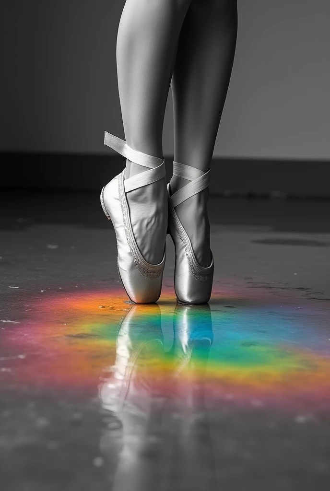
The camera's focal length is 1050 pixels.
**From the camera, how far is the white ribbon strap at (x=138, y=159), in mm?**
About 1642 mm

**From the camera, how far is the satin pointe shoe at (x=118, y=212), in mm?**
About 1659 mm

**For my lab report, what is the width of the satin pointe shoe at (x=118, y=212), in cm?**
About 8.5 cm

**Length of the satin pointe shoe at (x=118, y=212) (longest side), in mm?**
About 257 mm

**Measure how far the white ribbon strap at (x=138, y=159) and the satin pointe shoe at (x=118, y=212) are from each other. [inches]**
About 3.6 in

